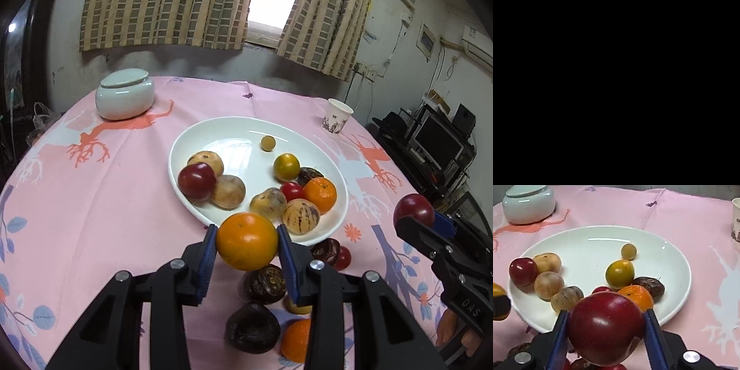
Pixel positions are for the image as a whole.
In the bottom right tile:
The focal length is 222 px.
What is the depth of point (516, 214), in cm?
49.4
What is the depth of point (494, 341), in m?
0.239
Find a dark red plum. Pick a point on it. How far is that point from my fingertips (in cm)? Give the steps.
Where the fingertips would meet: at (610, 320), depth ≈ 12.9 cm
Dark red plum: at (606, 329), depth ≈ 10.0 cm
Ahead = object depth − fingertip depth = 10.0 − 12.9 = -2.9 cm
Right of the fingertips ≈ -0.2 cm
Down from the fingertips ≈ -0.4 cm
Distance = √(ahead² + right² + down²) = √((-2.9)² + (-0.2)² + (-0.4)²) = 2.9 cm
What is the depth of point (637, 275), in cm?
33.3
